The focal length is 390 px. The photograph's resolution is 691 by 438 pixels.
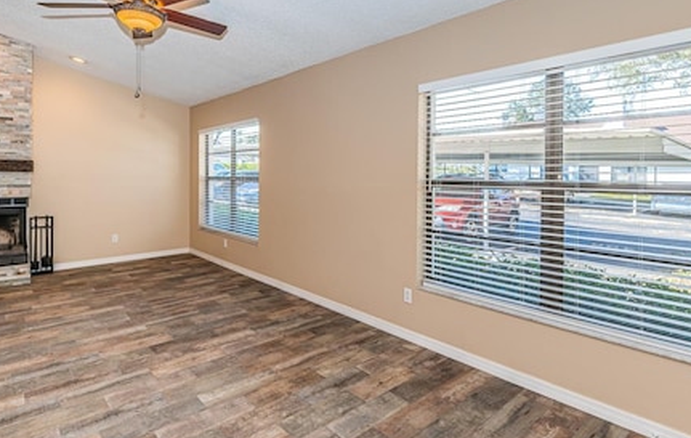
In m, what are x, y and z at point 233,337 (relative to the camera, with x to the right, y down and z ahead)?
(-0.99, 1.02, 3.43)

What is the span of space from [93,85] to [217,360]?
486cm

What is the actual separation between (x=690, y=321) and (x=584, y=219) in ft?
2.33

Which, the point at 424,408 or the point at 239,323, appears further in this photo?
the point at 239,323

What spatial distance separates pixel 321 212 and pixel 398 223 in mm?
1060

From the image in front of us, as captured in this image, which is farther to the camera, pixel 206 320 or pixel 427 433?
pixel 206 320

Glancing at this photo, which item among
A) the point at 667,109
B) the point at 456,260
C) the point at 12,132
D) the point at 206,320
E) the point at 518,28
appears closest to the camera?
the point at 667,109

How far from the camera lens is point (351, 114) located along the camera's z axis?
12.5 ft

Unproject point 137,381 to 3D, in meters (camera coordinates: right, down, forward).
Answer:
(-1.44, 1.10, 2.69)

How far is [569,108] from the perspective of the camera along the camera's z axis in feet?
8.24

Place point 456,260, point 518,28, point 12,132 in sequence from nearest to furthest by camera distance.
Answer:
point 518,28, point 456,260, point 12,132

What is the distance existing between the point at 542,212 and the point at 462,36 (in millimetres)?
1434

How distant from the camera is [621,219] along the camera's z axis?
2.38 metres

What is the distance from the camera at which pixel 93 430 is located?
2.17 metres

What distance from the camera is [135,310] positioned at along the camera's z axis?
13.1 ft

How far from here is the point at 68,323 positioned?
361 cm

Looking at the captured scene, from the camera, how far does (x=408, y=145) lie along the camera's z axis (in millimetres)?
3335

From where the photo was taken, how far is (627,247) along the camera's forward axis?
7.80 feet

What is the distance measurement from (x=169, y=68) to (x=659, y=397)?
5475 mm

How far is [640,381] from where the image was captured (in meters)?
2.34

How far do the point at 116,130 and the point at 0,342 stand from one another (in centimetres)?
366

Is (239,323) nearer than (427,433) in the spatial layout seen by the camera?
No

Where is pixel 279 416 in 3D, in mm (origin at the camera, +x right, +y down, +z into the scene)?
(-399, 1153, 2379)
